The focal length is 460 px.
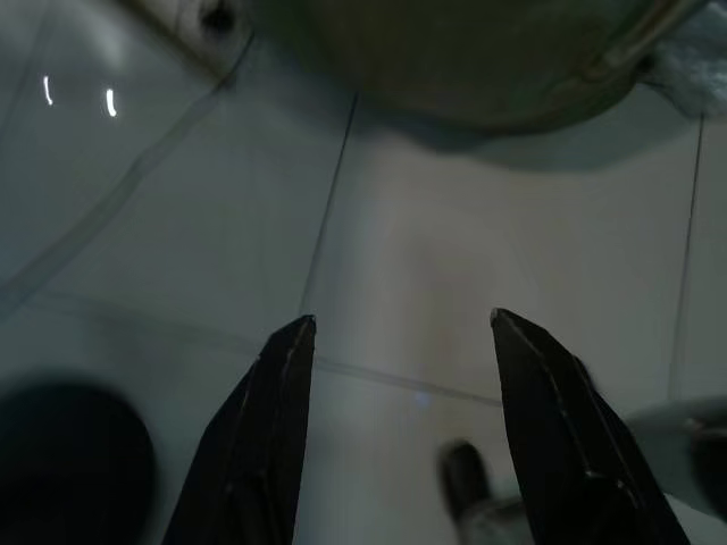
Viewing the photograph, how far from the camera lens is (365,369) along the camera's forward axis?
0.700m

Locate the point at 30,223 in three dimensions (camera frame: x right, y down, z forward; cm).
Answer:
(-57.4, -8.4, 78.4)

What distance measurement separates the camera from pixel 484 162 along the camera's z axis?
0.823 meters

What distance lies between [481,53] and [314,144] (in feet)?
1.292

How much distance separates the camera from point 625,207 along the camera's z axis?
80.5 centimetres

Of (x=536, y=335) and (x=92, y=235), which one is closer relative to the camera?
(x=536, y=335)

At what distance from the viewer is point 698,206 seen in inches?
31.29

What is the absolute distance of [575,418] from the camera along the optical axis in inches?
2.91

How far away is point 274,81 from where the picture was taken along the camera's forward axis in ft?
2.632

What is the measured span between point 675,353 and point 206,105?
2.893ft

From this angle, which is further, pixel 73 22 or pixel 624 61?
pixel 73 22

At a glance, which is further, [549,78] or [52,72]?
[52,72]

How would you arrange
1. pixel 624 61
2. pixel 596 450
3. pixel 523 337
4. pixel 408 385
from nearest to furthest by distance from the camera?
pixel 596 450
pixel 523 337
pixel 624 61
pixel 408 385

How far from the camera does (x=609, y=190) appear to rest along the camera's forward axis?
811 millimetres

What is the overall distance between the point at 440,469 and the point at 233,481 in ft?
2.105

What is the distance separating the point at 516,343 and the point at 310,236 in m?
0.673

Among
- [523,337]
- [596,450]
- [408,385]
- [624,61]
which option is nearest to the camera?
[596,450]

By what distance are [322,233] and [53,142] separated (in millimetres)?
503

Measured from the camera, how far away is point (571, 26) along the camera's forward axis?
0.415m

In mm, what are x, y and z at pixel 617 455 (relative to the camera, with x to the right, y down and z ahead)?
(38, 28, 69)

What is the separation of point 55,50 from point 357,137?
0.567 metres

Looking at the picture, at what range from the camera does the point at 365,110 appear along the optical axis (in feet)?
2.690

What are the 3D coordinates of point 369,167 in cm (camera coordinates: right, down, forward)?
(0.7, -18.5, 81.3)
